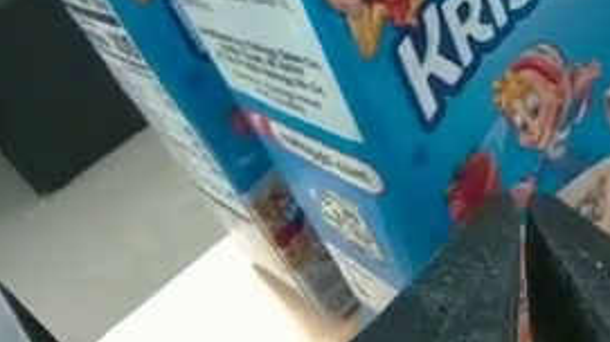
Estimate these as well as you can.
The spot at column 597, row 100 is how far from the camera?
about 11 centimetres
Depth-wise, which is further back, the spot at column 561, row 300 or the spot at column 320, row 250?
the spot at column 320, row 250
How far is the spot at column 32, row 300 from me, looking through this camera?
about 205 centimetres
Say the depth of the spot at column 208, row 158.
about 15 centimetres
